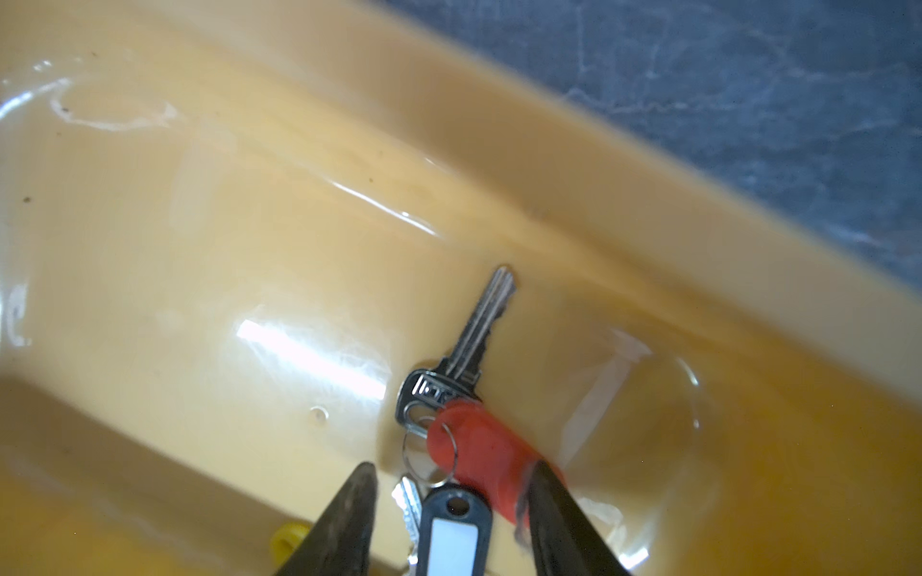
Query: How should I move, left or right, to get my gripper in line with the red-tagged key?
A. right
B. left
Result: A
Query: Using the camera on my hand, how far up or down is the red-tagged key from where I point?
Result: 0.5 cm up
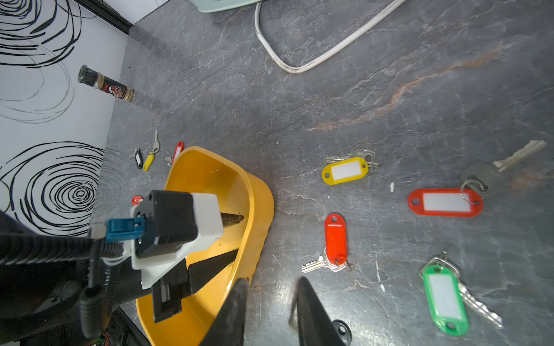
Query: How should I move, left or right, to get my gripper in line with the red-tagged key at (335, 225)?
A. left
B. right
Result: B
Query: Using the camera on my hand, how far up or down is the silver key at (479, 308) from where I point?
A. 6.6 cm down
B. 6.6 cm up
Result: A
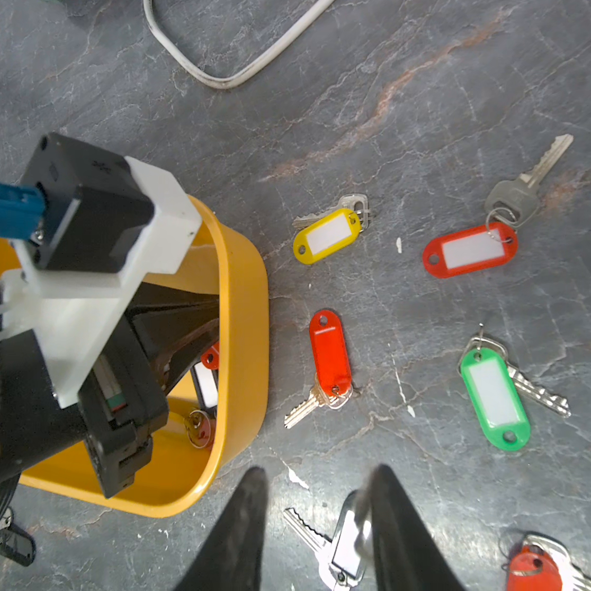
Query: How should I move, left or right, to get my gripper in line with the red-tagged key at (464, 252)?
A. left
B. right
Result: B
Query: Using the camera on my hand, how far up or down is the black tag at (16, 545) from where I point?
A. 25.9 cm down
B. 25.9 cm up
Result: A
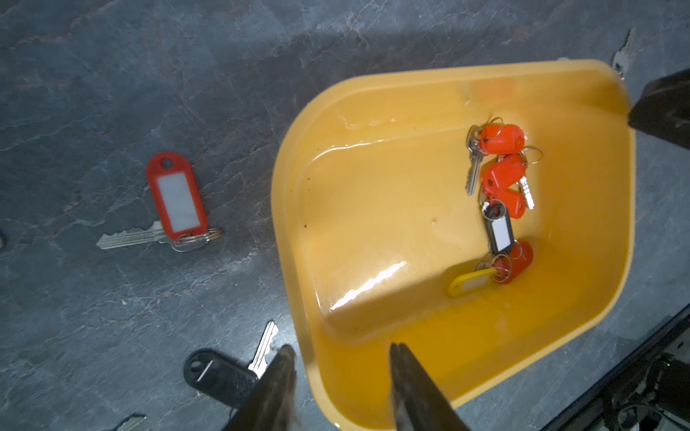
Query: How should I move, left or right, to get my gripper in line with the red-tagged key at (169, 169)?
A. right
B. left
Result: B
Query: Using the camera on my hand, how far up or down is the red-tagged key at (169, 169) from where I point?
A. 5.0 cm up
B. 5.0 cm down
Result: A
